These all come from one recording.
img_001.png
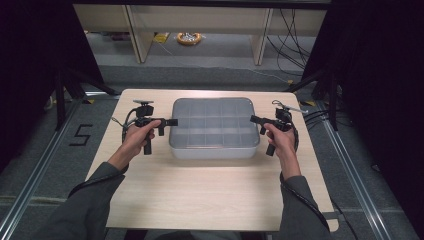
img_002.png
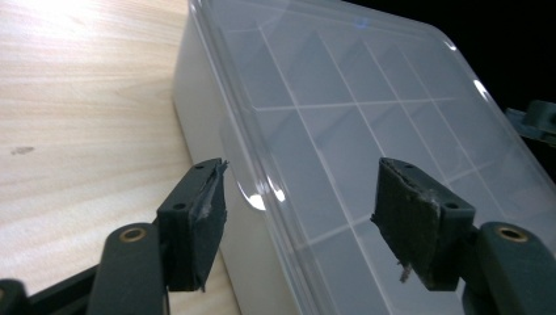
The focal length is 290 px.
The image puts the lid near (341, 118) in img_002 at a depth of 19.6 centimeters.
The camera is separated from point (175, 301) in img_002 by 15.4 centimeters.
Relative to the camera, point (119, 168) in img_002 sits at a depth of 17.0 centimeters.
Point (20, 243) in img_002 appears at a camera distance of 13.3 centimeters.
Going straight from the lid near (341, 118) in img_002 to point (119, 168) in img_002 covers 14.5 centimeters.
